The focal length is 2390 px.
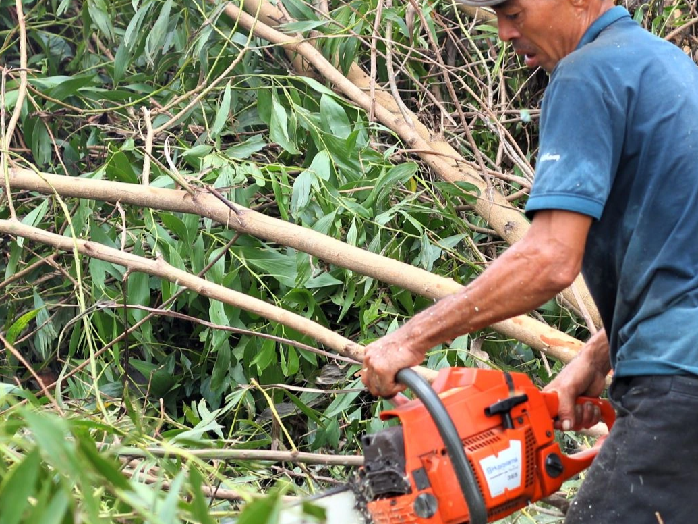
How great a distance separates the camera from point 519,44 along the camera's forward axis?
5.07 meters

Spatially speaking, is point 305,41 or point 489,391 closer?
point 489,391

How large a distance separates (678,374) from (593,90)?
1.85 ft

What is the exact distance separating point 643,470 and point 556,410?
20.2 inches

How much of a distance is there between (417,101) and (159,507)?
208 inches

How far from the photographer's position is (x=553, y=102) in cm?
462

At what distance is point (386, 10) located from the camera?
7882 millimetres

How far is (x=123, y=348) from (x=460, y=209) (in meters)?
1.19

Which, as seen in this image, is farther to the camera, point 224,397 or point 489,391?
point 224,397

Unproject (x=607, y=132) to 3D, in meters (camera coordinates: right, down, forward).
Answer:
(0.49, -0.24, 4.49)

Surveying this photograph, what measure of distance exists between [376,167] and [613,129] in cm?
289

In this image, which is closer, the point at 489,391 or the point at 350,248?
the point at 489,391

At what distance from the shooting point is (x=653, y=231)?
4.62 m

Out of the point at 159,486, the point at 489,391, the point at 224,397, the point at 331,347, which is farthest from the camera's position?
the point at 224,397

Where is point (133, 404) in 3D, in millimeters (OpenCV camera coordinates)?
(-515, 341, 5731)

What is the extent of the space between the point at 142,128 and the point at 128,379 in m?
0.93

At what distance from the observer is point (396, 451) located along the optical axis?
15.3ft

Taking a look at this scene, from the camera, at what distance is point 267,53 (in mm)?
8357

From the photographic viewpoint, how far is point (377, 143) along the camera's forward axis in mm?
7898

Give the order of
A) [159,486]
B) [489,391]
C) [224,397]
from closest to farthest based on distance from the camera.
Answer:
[159,486]
[489,391]
[224,397]

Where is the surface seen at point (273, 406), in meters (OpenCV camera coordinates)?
(-0.21, 0.41, 6.76)

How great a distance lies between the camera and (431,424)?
4.63 meters

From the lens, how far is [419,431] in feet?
15.2
